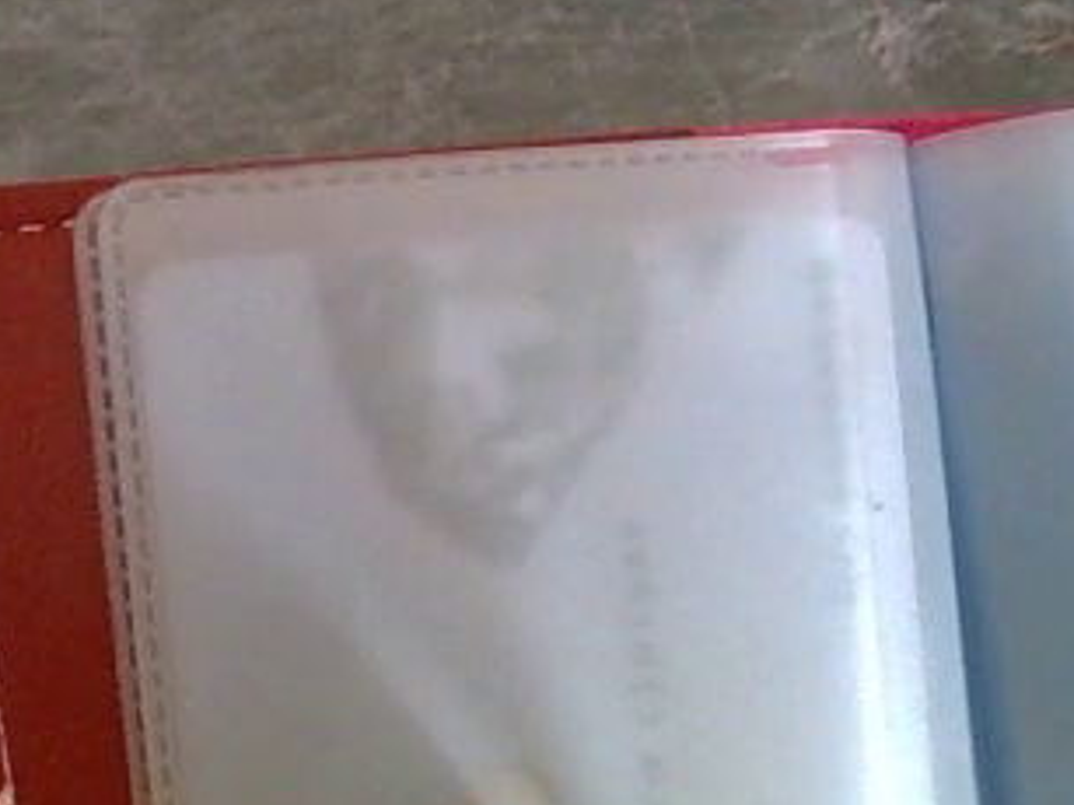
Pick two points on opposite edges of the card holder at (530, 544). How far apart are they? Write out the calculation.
Physical size: about 6.0 cm
Edge pixels: (135, 775), (963, 683)
Size in pixels = sqrt((963 - 135)^2 + (775 - 683)^2) = 833 px
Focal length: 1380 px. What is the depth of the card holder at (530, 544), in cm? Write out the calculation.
Distance from the camera = focal length * physical size / size in pixels = 1380 * 6.0 / 833 = 9.9 cm
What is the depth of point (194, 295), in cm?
8.9
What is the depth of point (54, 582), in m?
0.090
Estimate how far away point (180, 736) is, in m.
0.089
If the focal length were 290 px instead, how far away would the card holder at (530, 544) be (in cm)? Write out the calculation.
Distance from the camera = focal length * physical size / size in pixels = 290 * 6.0 / 833 = 2.1 cm
